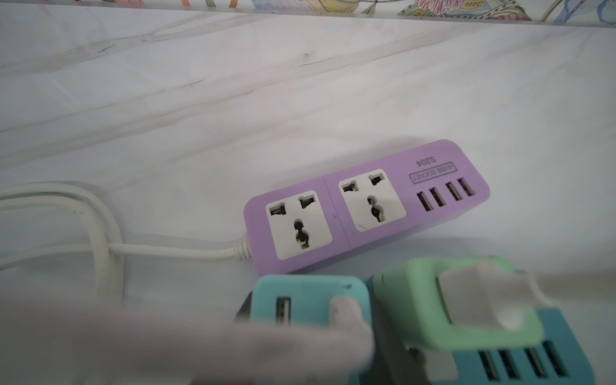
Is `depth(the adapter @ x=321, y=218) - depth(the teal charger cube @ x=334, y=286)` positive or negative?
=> positive
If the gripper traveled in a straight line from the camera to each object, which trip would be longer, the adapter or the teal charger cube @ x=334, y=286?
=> the adapter
